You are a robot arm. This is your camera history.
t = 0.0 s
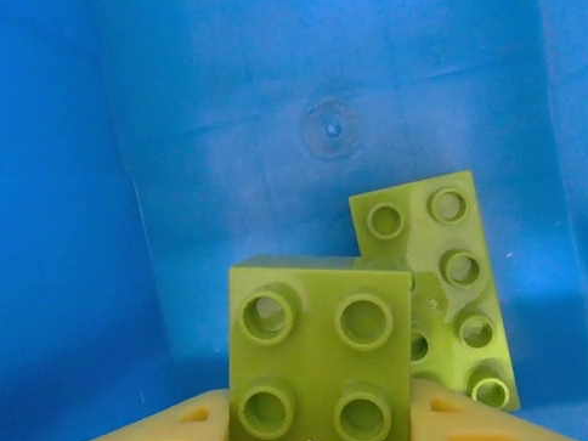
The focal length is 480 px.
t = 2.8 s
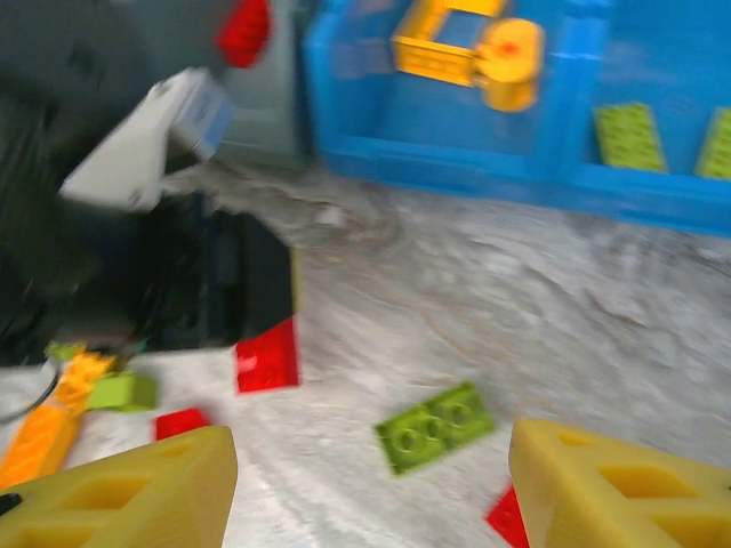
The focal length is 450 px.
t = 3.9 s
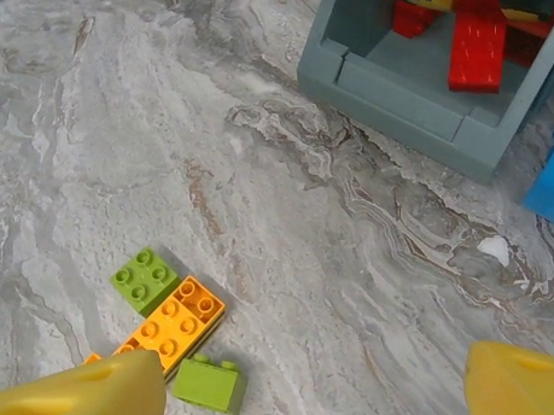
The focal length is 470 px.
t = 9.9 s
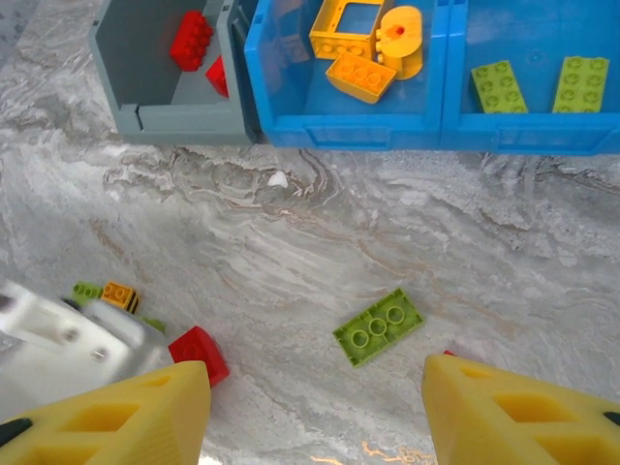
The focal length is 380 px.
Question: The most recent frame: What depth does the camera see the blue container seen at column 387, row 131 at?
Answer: 30.3 cm

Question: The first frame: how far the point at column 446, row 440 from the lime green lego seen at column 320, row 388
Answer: 2.1 cm

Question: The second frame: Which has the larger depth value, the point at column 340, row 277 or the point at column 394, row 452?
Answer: The point at column 340, row 277

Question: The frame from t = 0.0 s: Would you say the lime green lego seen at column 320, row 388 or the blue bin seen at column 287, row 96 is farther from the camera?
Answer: The blue bin

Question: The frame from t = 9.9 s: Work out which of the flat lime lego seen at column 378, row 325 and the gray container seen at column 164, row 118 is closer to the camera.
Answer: The flat lime lego

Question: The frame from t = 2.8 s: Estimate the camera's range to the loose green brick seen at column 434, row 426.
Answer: 25.3 cm

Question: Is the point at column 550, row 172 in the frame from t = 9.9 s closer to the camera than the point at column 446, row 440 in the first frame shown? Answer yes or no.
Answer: No

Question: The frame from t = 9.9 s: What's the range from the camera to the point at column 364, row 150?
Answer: 33.9 cm

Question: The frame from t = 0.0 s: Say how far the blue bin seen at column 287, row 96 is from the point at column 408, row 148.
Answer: 3.9 cm

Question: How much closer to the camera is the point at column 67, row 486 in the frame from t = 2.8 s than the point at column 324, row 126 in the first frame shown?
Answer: 7.3 cm

